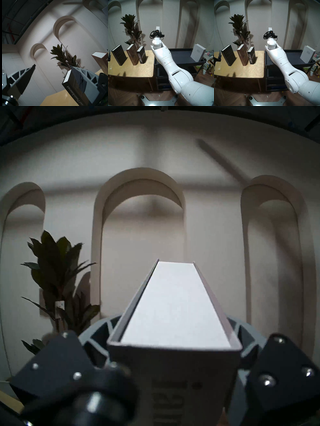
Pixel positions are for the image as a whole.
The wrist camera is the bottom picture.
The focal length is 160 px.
[request] Give me the depth of the spot at (271, 252). Give it in m. Format: JSON
[reply] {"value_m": 1.4}
[request] How far away does the spot at (100, 252) sit from the point where this was shot? Give it in m. Format: JSON
[reply] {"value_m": 1.5}
[request] how about the spot at (180, 237), is it farther than 2 meters from the camera
Format: JSON
[reply] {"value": false}
[request] Now find how far the spot at (100, 252) is from the spot at (131, 187). Give it in m. Format: JSON
[reply] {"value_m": 0.7}
[request] How far from the camera would you say the spot at (280, 179) is? Give it in m. Format: JSON
[reply] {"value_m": 1.3}
[request] how far between the spot at (45, 132) and the spot at (280, 179)
Give it in m. Format: JSON
[reply] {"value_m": 2.7}
